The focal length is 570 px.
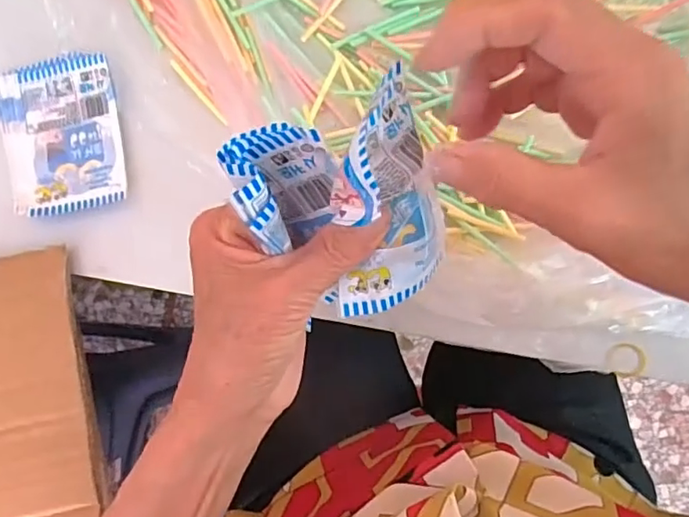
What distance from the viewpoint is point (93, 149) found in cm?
38.6

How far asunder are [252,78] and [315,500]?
0.963 feet

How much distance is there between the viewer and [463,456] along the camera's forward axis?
0.312 m

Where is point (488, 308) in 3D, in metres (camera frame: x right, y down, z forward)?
(0.081, 0.028, 0.319)

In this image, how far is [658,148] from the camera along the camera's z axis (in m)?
0.172

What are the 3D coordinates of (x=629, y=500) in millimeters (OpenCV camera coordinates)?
(217, 184, 433)

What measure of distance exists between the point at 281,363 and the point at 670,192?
0.157 m

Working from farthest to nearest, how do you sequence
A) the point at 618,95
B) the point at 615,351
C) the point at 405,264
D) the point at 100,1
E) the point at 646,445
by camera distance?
the point at 646,445 → the point at 100,1 → the point at 615,351 → the point at 405,264 → the point at 618,95

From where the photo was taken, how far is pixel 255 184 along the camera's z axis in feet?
0.694

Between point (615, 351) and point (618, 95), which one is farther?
point (615, 351)

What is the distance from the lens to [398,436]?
42.0 cm

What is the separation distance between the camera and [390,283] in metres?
0.249

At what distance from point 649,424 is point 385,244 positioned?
93.8 cm

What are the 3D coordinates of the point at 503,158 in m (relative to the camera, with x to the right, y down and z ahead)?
(0.053, -0.033, 0.190)

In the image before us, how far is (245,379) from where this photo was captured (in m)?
0.234

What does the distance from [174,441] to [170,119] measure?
21.9cm

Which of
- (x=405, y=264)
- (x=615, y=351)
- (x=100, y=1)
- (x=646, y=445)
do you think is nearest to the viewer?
(x=405, y=264)

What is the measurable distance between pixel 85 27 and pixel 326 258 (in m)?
0.274

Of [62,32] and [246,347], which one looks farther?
[62,32]

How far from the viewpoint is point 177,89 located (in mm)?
380

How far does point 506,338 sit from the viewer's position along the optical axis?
350 mm

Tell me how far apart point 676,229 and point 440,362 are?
1.321ft

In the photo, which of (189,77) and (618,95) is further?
(189,77)
